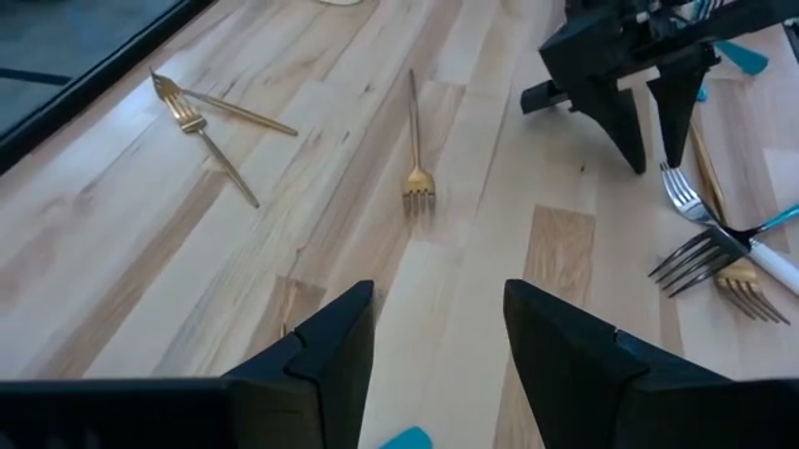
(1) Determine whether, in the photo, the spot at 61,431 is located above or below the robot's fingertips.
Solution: The spot at 61,431 appears below the robot's fingertips in the photo.
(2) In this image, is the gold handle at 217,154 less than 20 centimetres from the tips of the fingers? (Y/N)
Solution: N.
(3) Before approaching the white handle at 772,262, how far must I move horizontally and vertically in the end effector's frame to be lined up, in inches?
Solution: Move 9.4 inches to the right and 2.3 inches down.
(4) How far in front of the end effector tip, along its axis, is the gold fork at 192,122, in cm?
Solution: Roughly 33.4 centimetres.
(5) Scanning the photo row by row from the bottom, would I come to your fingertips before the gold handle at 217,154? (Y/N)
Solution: Y.
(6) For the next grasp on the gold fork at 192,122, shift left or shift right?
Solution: left
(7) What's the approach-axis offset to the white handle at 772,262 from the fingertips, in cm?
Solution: 15.1 centimetres forward.
